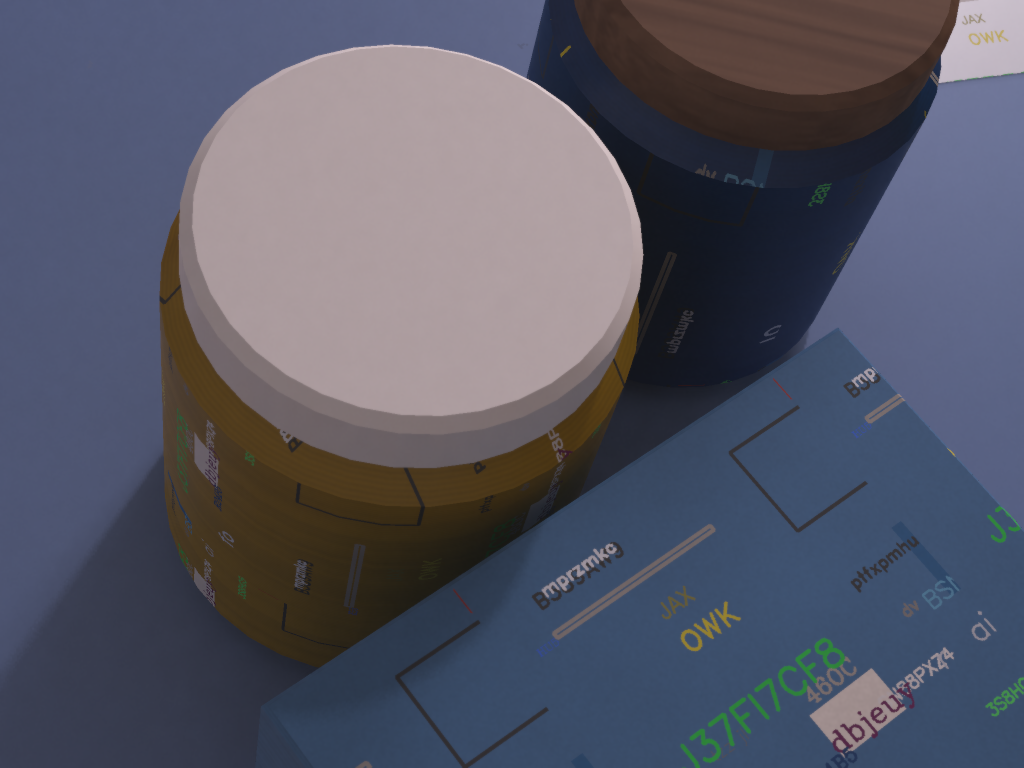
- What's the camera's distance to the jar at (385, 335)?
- 28.1 cm
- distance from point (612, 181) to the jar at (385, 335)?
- 4.7 cm
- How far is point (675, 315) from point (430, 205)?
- 8.8 cm
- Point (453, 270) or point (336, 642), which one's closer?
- Point (453, 270)
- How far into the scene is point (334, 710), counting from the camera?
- 27.5 cm
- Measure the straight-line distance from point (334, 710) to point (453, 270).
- 6.8 cm
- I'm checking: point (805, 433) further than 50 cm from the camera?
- Nope
